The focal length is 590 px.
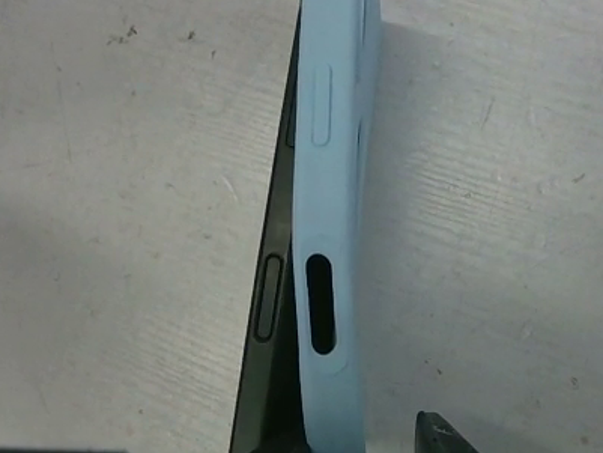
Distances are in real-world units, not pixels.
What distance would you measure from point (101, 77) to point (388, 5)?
0.097 metres

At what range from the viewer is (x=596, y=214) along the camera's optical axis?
0.161 meters

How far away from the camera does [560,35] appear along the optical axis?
0.553 feet

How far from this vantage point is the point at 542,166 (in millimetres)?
166

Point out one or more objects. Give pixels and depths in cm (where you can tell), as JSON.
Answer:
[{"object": "dark phone", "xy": [268, 292]}, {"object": "phone case", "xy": [336, 179], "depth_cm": 11.9}]

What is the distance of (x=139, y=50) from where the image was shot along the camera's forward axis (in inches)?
7.89

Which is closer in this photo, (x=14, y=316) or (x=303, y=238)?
(x=303, y=238)

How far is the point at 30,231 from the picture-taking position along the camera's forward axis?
0.205 metres

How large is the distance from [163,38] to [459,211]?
11.1 cm

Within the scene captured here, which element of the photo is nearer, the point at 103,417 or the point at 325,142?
the point at 325,142

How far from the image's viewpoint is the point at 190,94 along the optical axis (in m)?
0.195

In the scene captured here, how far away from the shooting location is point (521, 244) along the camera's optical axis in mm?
166

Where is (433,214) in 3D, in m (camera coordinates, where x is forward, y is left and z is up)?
(0.173, -0.039, 0.004)

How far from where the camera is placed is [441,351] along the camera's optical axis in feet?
0.554

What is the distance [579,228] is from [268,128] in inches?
3.84

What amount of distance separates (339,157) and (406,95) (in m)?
0.068

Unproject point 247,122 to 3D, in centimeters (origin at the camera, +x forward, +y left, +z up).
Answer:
(18.8, 1.6, 3.2)

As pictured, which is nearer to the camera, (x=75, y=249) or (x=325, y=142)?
(x=325, y=142)
